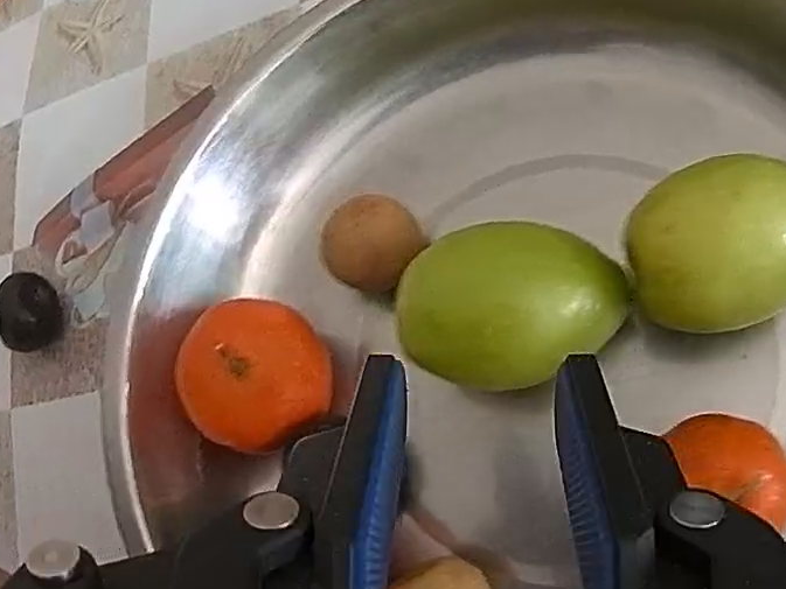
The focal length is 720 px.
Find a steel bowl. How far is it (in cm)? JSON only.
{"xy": [549, 68], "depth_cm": 20.8}
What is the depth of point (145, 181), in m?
0.230
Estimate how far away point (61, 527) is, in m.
0.185
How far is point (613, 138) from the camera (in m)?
0.199
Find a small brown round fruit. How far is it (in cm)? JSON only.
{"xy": [368, 240], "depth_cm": 18.0}
